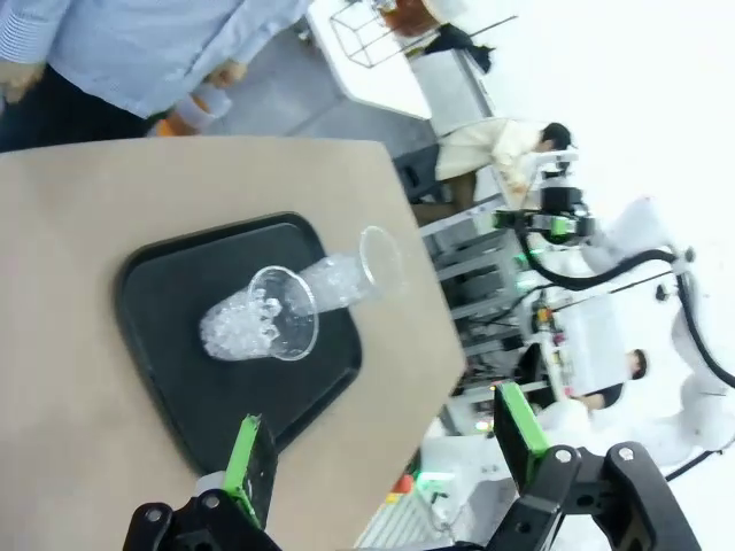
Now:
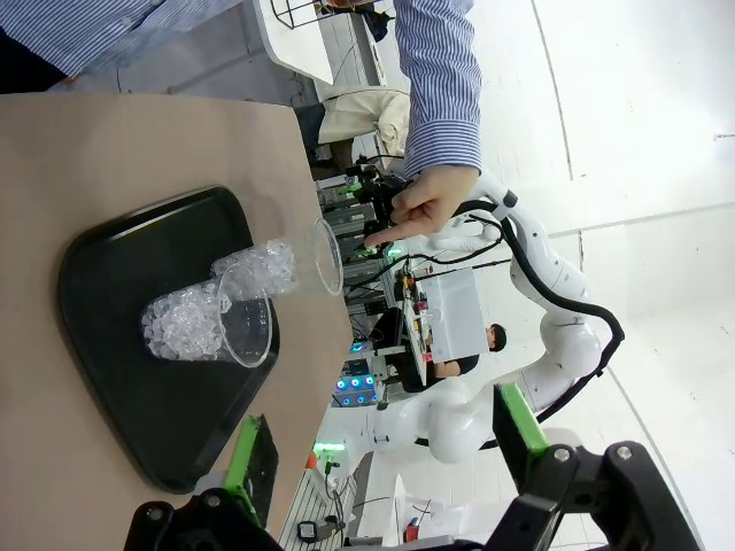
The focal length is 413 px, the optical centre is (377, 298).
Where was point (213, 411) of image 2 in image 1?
[279, 417]
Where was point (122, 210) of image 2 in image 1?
[182, 232]
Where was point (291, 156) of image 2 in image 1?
[380, 186]
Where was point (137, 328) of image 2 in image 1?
[195, 332]
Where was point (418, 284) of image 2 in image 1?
[556, 315]
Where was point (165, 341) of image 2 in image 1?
[219, 342]
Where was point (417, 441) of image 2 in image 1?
hidden
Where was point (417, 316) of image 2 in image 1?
[556, 348]
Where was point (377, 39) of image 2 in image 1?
[483, 73]
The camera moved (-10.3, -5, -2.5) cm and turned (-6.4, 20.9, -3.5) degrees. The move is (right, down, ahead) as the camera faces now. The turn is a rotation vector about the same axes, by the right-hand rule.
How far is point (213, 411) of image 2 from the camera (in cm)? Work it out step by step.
In image 1: (279, 417)
Lens distortion: too large to triangulate
Depth by eye ≈ 44.6 cm
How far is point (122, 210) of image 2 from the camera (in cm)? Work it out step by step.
In image 1: (182, 232)
Lens distortion: too large to triangulate
Depth by eye ≈ 34.3 cm
